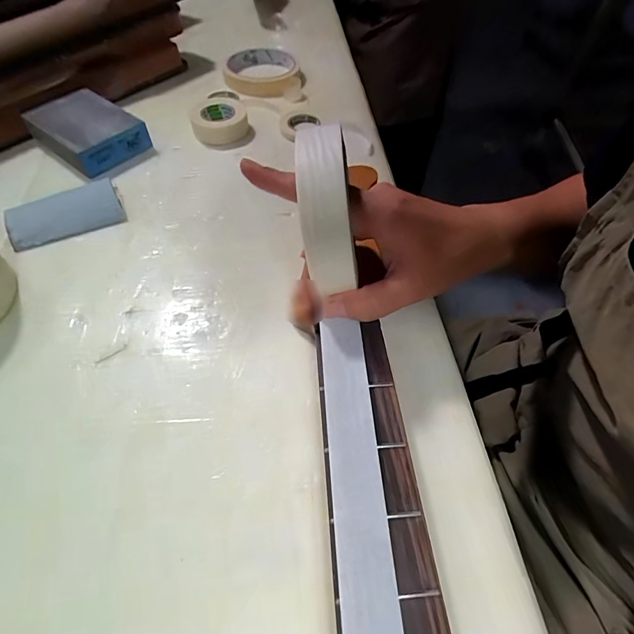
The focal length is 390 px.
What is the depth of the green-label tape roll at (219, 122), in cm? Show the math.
Endpoints: (190, 121), (248, 121)
True size ≈ 6.0 cm
Apparent size = 248 - 190 = 58 px
Depth = focal length * true size / apparent size = 390 * 6.0 / 58 = 40.3 cm
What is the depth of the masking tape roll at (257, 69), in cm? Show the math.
Endpoints: (222, 72), (300, 72)
True size ≈ 9.1 cm
Apparent size = 300 - 222 = 78 px
Depth = focal length * true size / apparent size = 390 * 9.1 / 78 = 45.5 cm
